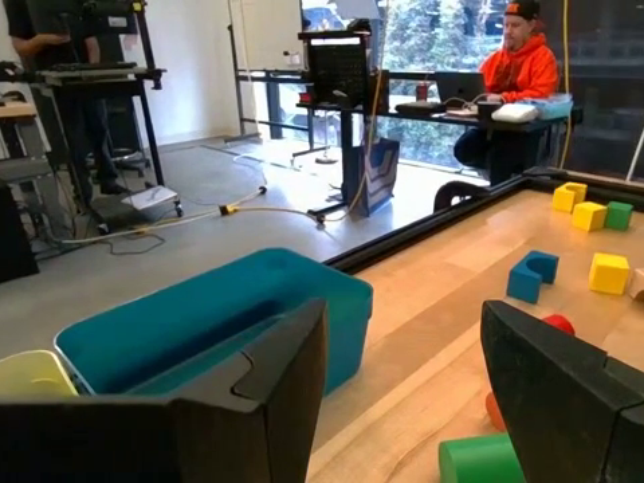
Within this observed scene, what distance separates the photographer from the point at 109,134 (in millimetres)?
3400

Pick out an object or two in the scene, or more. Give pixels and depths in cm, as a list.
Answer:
- teal tray (224, 329): 37.9 cm
- orange hoodie (522, 70): 236.0 cm

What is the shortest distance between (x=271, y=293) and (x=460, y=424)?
198mm

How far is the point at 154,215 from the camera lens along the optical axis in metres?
3.183

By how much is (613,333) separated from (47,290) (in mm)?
2546

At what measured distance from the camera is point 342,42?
2.380 m

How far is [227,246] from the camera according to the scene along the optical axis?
8.935ft

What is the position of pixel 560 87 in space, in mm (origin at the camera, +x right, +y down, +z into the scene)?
(1479, -955, 2580)

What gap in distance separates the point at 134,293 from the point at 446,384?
85.66 inches

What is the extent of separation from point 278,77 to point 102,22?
145.7 cm

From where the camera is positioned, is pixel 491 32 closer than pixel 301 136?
Yes

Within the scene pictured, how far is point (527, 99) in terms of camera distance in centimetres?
215.9

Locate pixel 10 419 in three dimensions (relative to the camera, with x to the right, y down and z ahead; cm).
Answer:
(-2.6, 1.5, 3.8)

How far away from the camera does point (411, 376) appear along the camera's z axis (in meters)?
0.326

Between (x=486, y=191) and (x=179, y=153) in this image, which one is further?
(x=179, y=153)

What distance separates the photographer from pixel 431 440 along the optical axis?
0.889 ft

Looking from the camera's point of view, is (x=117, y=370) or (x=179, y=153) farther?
(x=179, y=153)

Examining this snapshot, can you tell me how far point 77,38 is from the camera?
9.598 ft
